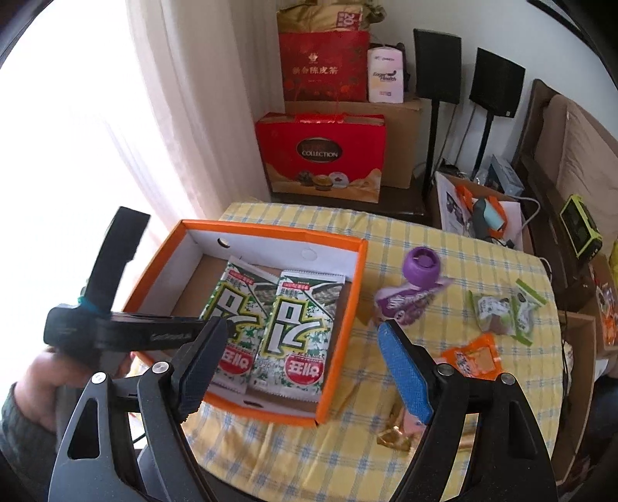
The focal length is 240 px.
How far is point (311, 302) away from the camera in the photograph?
10.08 inches

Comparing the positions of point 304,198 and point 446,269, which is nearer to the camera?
point 446,269

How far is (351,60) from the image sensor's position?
0.432m

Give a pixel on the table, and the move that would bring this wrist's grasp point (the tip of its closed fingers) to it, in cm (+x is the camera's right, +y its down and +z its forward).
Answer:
(365, 392), offset (6.3, 10.2, 7.7)

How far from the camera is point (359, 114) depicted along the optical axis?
515 mm

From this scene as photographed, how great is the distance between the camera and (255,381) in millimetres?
214

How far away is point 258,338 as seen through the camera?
0.241m

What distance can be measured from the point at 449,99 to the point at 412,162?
0.816 feet

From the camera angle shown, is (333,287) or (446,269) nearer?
(333,287)

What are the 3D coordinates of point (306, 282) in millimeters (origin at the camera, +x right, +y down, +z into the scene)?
(3, 30, 273)

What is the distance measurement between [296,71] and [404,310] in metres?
0.615

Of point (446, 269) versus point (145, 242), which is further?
point (145, 242)

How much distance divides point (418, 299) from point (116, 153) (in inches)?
17.29

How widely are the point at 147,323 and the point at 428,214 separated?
69.1 cm

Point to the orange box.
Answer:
(344, 309)

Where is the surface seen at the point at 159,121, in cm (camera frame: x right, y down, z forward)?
(-20.2, -19.0, 24.9)

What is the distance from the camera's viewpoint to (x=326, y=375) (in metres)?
0.209

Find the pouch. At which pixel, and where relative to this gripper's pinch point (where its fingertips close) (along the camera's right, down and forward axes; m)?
(410, 297), offset (0.090, -0.001, 0.058)

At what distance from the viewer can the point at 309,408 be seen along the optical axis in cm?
19.4

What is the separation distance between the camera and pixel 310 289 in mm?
266

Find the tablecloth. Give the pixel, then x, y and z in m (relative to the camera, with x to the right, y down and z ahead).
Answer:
(444, 247), at (0.209, -0.013, 0.306)

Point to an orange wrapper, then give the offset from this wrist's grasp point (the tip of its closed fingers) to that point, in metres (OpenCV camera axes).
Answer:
[473,357], offset (0.189, 0.076, 0.067)
